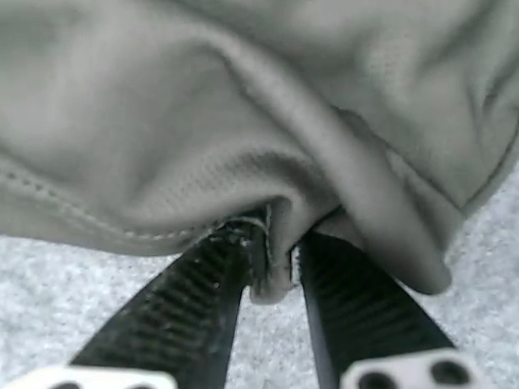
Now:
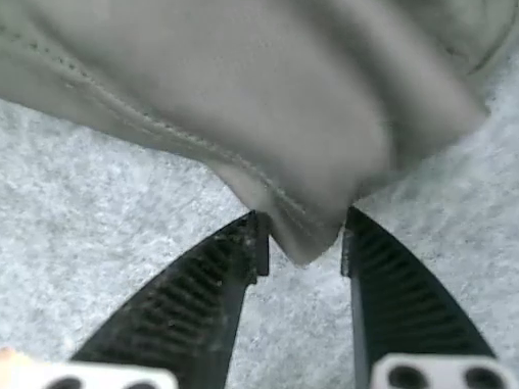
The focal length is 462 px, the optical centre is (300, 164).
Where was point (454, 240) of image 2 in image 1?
hidden
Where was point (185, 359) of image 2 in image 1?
on the gripper
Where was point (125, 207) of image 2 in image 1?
[86, 307]
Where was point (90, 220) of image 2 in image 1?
[48, 319]
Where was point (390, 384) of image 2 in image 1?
on the gripper
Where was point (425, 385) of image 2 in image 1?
on the gripper
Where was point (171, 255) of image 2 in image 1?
hidden
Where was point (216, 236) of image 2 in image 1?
on the gripper
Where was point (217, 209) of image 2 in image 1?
hidden
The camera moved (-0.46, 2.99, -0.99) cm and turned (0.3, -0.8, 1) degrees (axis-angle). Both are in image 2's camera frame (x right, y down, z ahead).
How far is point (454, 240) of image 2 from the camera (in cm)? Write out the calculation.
Match in image 1: hidden, so can't triangulate
Depth by eye ≈ 15.2 cm
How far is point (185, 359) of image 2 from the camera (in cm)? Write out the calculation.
Match in image 1: it moves with the camera, so can't triangulate
Depth by eye ≈ 8.2 cm
